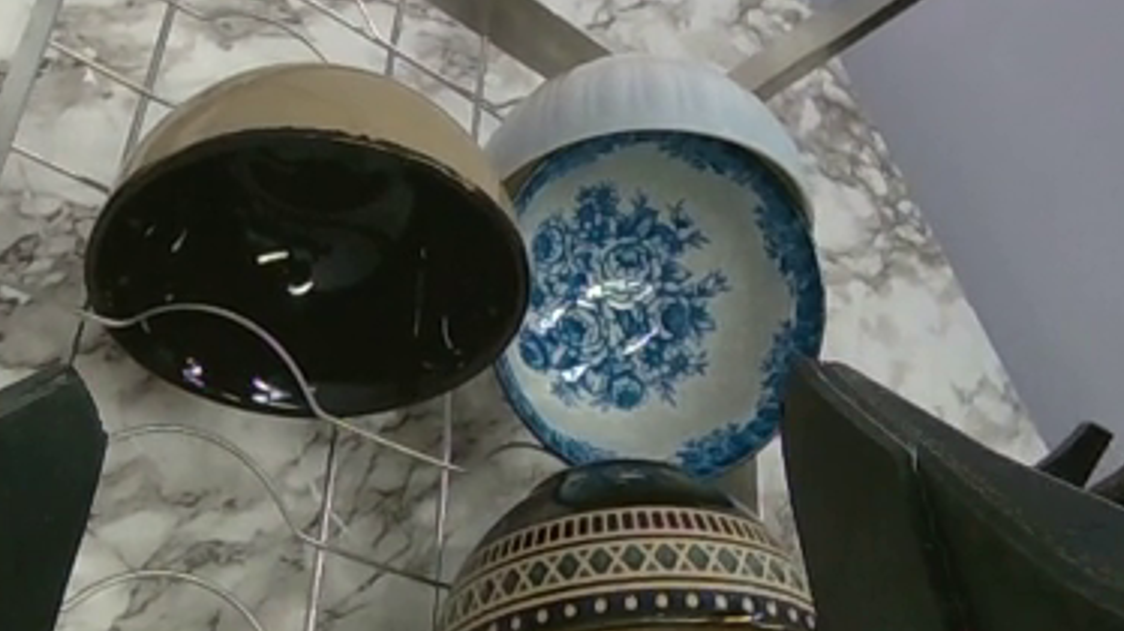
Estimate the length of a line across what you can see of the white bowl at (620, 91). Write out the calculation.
True span ≈ 9.1 cm
Edge pixels: (509, 114), (793, 143)
Apparent span = √((793 − 509)² + (143 − 114)²) = 285 px
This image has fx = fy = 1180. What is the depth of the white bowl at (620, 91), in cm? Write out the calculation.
Depth = focal length × true span / apparent span = 1180 × 9.1 / 285 = 37.7 cm
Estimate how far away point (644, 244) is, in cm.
41.2
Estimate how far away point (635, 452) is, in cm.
39.5
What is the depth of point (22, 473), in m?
0.125
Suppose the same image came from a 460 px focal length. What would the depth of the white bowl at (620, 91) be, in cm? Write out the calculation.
Depth = focal length × true span / apparent span = 460 × 9.1 / 285 = 14.7 cm
